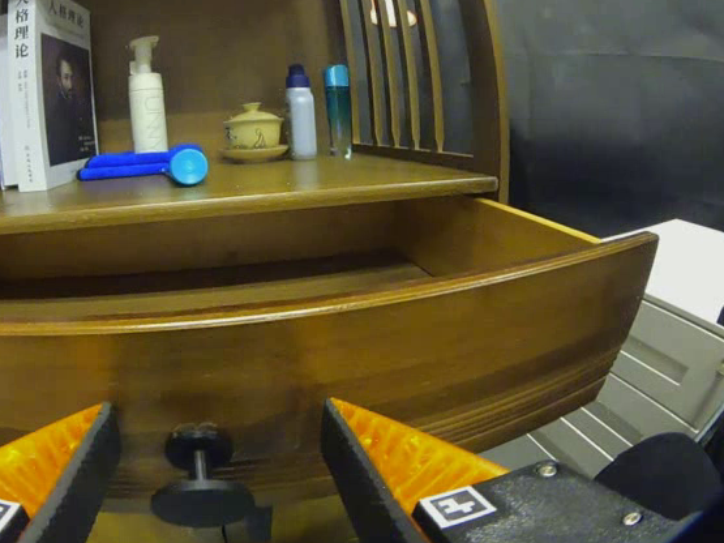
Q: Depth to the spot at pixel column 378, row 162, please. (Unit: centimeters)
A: 48.6 centimeters
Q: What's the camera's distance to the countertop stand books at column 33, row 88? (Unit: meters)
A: 0.285 meters
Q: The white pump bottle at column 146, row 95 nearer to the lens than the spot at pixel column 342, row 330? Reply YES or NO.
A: NO
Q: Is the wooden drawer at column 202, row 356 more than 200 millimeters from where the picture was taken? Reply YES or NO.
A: NO
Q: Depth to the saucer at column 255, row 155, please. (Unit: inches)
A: 19.0 inches
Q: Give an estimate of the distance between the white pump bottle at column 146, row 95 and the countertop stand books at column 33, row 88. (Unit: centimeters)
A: 14.9 centimeters
